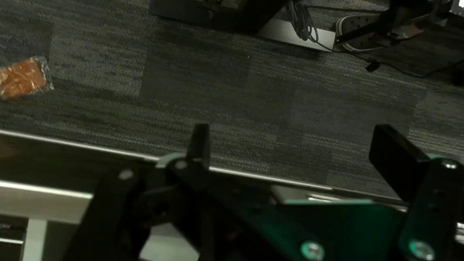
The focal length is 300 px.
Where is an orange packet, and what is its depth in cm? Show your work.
Position in the image: (20, 77)
Edge pixels: (17, 61), (26, 95)
Apparent size = sqrt((26 - 17)**2 + (95 - 61)**2) = 35 px
True size ~ 12.7 cm
Depth = focal length * true size / apparent size = 300 * 12.7 / 35 = 108.9 cm
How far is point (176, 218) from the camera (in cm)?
11.5
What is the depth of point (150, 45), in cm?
115.2
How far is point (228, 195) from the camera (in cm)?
8.9
